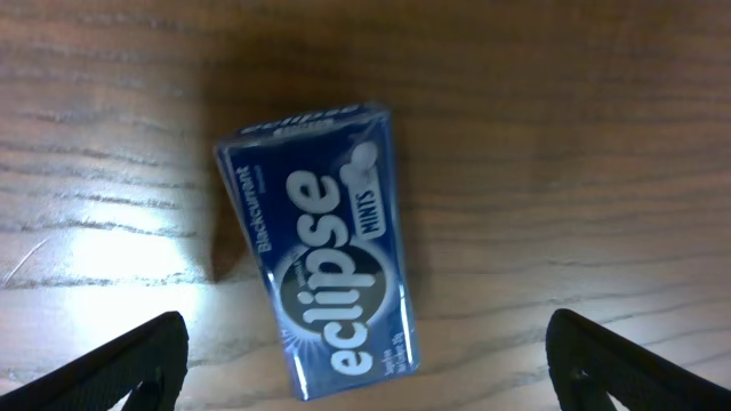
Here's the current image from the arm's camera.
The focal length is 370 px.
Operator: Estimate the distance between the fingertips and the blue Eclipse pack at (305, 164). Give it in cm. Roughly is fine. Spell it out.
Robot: Five centimetres.
